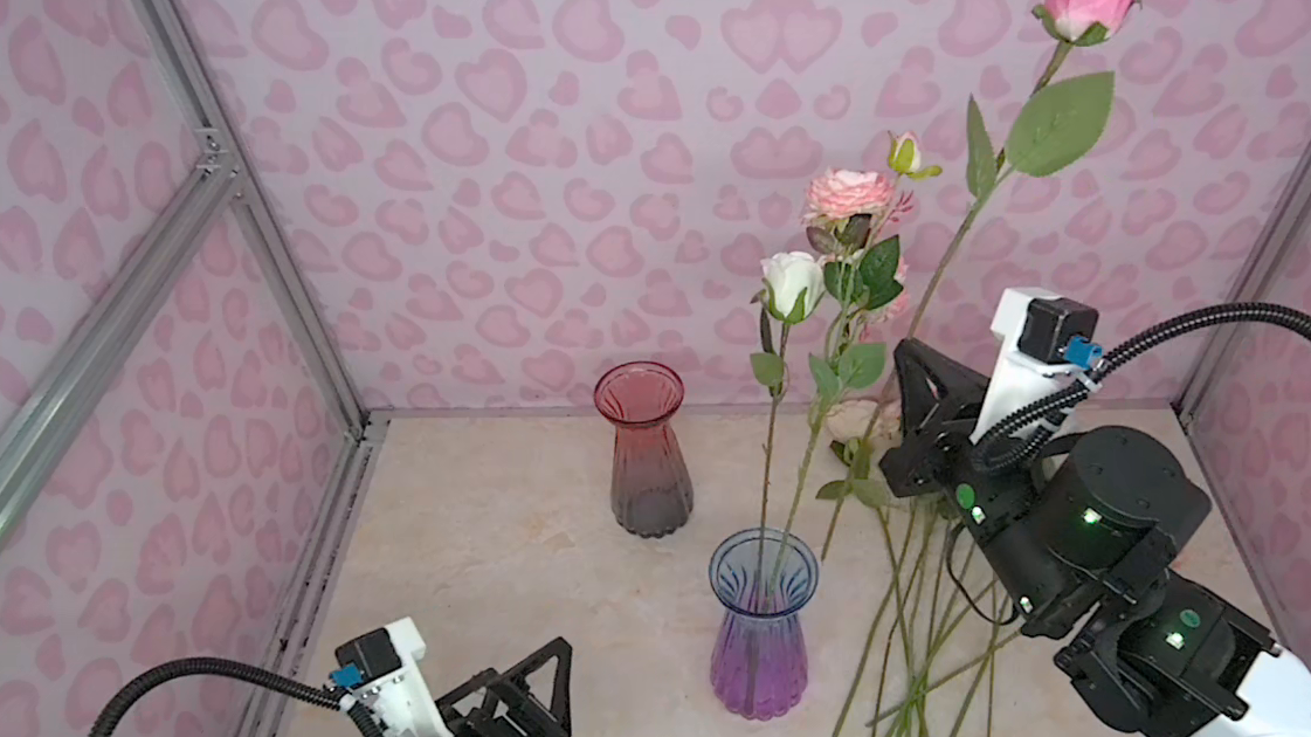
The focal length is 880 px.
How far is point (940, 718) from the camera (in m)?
0.94
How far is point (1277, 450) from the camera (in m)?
1.09
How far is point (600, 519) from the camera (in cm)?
112.0
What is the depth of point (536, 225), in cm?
104.7
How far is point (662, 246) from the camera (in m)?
1.07
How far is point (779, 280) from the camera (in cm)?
73.8
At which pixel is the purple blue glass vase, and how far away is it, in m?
(760, 578), 0.853 m
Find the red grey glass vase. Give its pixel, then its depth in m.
(642, 398), 0.995 m
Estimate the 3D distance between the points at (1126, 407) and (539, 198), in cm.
85.4
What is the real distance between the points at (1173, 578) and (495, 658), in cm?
73.3
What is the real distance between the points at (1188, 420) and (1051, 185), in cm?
45.2
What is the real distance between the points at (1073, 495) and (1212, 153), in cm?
76.2
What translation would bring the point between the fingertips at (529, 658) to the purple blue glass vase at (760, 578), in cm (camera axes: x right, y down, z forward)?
18.7, -4.4, 17.0
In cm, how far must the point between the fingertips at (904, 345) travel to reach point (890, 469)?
9.9
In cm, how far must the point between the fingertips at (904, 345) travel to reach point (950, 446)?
10.5
